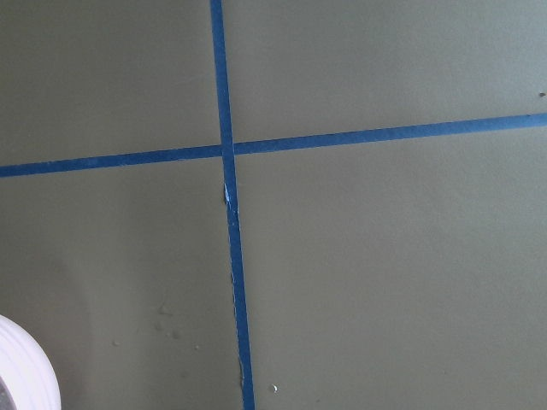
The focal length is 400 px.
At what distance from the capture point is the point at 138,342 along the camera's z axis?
34.8cm

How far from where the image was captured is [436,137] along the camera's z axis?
327mm

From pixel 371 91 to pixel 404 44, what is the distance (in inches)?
1.85

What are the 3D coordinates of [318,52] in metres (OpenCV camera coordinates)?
(0.037, -0.127, 0.332)

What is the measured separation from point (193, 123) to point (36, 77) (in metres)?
0.149

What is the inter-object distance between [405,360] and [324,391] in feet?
0.241

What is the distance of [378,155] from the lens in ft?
1.083

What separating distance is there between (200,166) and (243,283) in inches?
4.23

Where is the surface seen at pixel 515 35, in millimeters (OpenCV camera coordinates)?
(197, -137, 321)

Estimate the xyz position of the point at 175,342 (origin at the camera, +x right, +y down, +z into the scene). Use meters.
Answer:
(-0.086, 0.122, 0.345)

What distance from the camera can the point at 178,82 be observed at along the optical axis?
34.1 centimetres

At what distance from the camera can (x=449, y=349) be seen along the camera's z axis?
32.9 centimetres

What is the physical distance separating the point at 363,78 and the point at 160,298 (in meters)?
0.257

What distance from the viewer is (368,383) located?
334 millimetres

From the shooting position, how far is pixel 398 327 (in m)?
0.332

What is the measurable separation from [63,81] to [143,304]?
0.209 meters

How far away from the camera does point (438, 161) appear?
327 mm

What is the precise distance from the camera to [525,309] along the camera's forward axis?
324 mm
